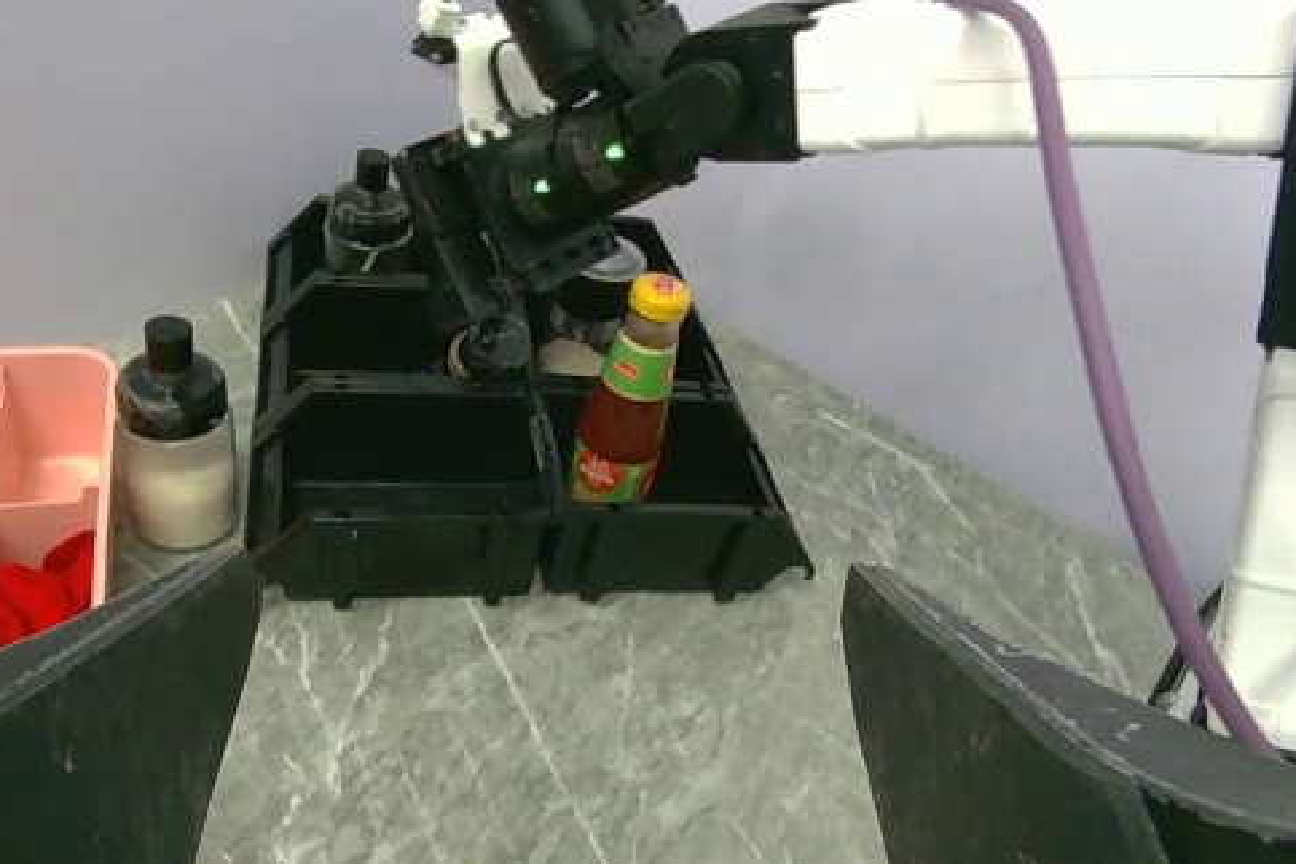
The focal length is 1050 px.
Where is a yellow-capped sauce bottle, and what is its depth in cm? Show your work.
Pixel: (621, 438)
Edge pixels: (599, 382), (670, 398)
Size in pixels = √((670 - 599)² + (398 - 382)²) = 73 px
Physical size ≈ 4.2 cm
Depth = focal length · physical size / size in pixels = 1050 · 4.2 / 73 = 60.4 cm
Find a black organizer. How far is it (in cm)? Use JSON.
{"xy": [398, 478], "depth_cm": 70.3}
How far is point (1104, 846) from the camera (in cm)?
7.4
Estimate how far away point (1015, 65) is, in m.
0.388
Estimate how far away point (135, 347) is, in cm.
77.8
